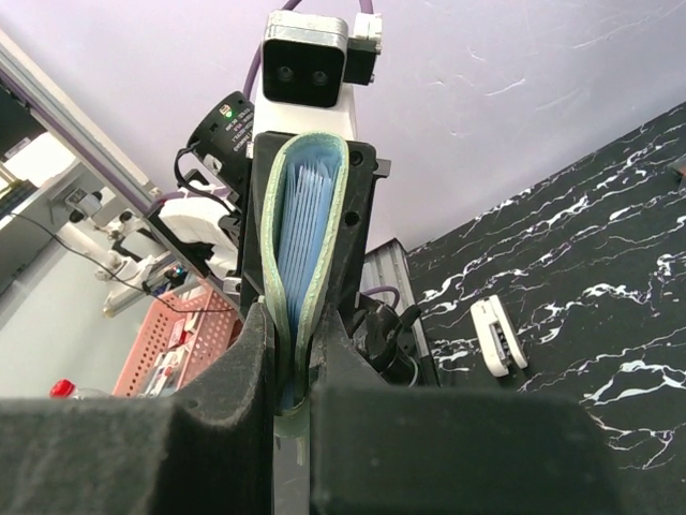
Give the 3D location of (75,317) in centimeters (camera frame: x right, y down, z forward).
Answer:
(-147.7, 32.8, 249.0)

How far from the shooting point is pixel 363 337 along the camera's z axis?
1.671 feet

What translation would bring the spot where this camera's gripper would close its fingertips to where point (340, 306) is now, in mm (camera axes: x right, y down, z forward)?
(12, 8, 107)

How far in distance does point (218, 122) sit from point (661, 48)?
0.680 metres

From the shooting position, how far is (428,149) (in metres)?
0.744

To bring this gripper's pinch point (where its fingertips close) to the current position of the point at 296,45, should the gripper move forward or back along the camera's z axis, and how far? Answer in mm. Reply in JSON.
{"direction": "forward", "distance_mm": 77}

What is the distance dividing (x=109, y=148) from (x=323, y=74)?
59.2 centimetres

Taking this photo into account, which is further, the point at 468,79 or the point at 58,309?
the point at 58,309

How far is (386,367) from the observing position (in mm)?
524

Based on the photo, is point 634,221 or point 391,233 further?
point 391,233

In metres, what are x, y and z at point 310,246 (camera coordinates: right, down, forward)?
(-0.009, -0.003, 0.132)

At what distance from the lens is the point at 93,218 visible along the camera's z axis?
924 millimetres

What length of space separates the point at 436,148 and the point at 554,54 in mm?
205

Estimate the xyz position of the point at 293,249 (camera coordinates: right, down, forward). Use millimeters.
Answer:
(-14, -2, 132)

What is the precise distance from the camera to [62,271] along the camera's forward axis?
8.579 ft

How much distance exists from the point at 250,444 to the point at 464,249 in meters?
0.689

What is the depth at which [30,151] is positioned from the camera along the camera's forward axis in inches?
33.53

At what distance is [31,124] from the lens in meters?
0.774

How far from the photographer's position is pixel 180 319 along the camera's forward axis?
1.016 metres

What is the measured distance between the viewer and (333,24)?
23.3 cm

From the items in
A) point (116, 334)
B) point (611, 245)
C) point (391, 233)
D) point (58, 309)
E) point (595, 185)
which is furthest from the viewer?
point (116, 334)

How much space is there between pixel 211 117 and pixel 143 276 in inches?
46.11

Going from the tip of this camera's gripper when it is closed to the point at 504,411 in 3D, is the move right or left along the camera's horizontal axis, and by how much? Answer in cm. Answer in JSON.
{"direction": "right", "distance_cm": 2.5}

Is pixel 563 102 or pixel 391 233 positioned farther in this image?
pixel 391 233

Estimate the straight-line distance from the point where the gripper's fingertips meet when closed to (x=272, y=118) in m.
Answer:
0.143

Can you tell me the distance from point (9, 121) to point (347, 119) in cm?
77.4

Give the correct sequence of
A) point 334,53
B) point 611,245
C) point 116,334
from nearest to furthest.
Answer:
1. point 334,53
2. point 611,245
3. point 116,334
